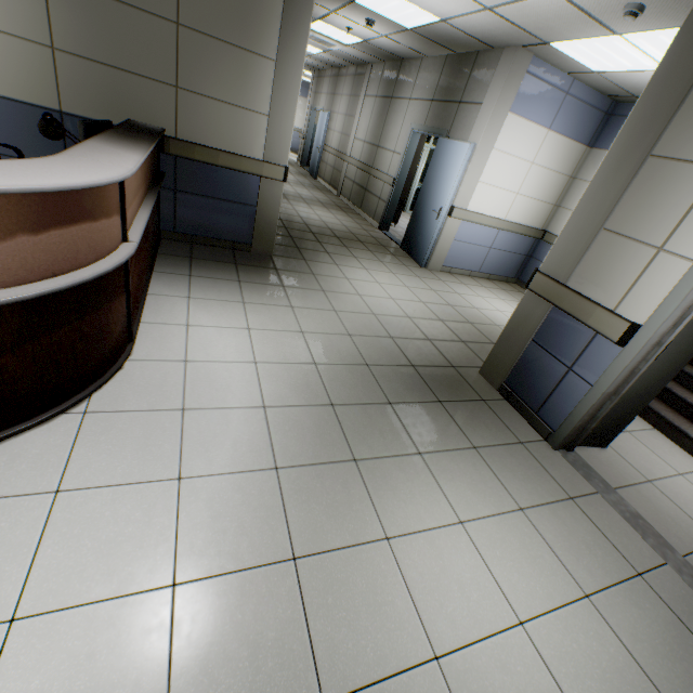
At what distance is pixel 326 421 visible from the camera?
2.41m

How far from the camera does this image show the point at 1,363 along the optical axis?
5.09ft

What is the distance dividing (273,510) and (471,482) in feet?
4.33

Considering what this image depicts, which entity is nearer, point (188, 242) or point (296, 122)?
point (188, 242)

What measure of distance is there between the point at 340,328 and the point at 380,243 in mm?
4119

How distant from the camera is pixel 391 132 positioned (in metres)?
7.86

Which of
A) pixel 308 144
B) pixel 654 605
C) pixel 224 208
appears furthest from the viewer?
pixel 308 144

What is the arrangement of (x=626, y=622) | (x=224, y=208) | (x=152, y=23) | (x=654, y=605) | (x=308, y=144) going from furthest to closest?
1. (x=308, y=144)
2. (x=224, y=208)
3. (x=152, y=23)
4. (x=654, y=605)
5. (x=626, y=622)

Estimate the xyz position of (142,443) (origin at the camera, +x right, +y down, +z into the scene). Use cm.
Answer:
(-111, 53, 189)

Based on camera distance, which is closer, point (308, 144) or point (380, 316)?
point (380, 316)

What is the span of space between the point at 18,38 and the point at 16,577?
14.0 ft

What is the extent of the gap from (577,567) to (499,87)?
19.5ft

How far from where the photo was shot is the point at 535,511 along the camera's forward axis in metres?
2.24

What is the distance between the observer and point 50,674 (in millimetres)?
1118

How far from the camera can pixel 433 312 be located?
470 centimetres

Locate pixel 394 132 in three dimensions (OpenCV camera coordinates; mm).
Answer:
(1076, -4774, 7734)

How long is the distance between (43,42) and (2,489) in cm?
387

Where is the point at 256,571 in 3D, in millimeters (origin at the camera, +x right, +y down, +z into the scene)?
(-398, 988, 1523)

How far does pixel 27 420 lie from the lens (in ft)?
5.81

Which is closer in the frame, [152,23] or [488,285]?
[152,23]

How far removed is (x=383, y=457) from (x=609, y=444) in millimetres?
2313

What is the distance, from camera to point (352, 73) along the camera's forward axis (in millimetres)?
10008

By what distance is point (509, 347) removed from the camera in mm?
3277
